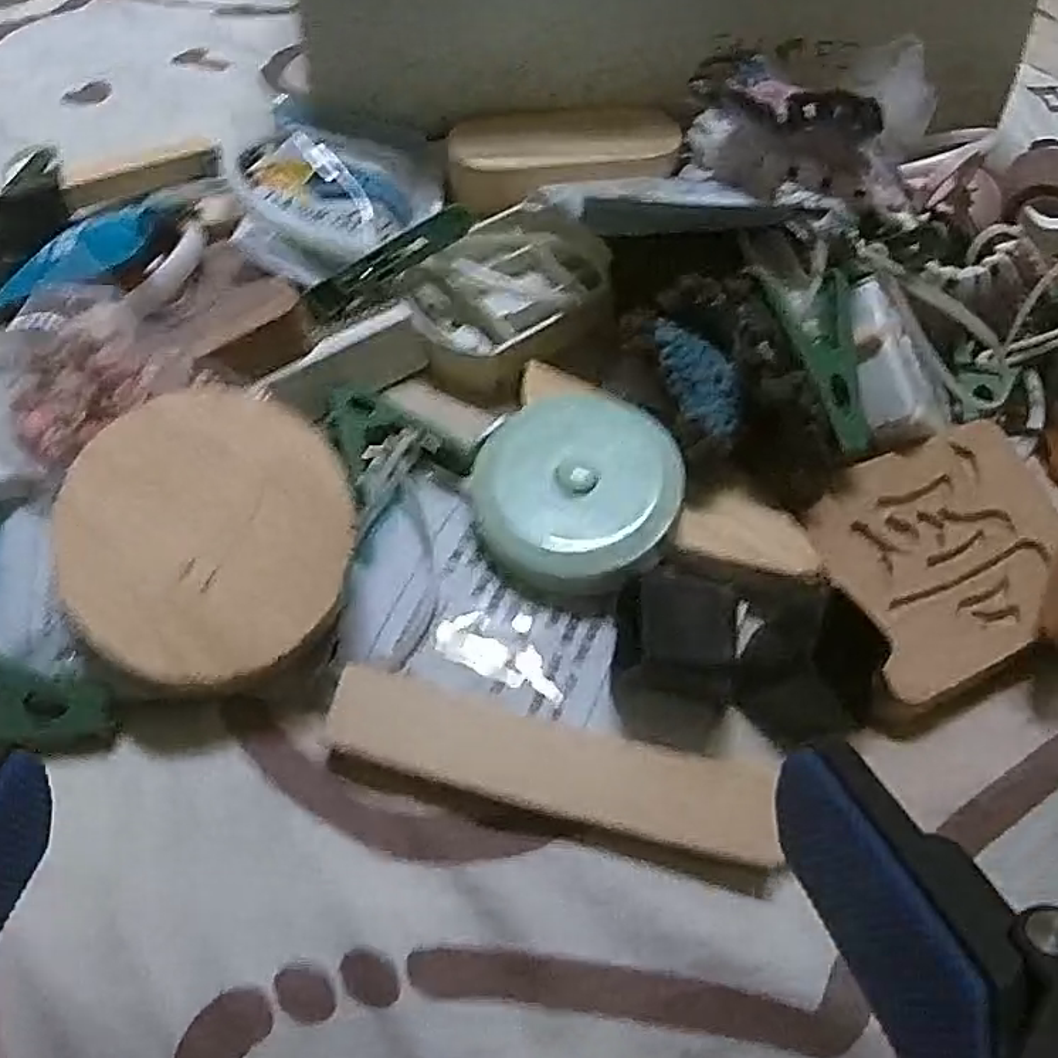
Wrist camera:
Input: Horizontal direction for moving the wooden strip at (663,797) to the round wooden disc? (left/right)
A) right
B) left
Output: B)
Input: which direction does the green clip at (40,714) need to be dragged to reach the wooden strip, right or left?
A) right
B) left
Output: A)
Input: Would the round wooden disc turn out too wide for fingers spreading to 0.1 meters?
A) No
B) Yes
Output: A)
Input: On screen, must the wooden strip move down or up to reach the round wooden disc?
A) down
B) up
Output: B)
Input: Does the round wooden disc need to move down or up in the image so that it reaches the green clip?
A) up
B) down
Output: B)
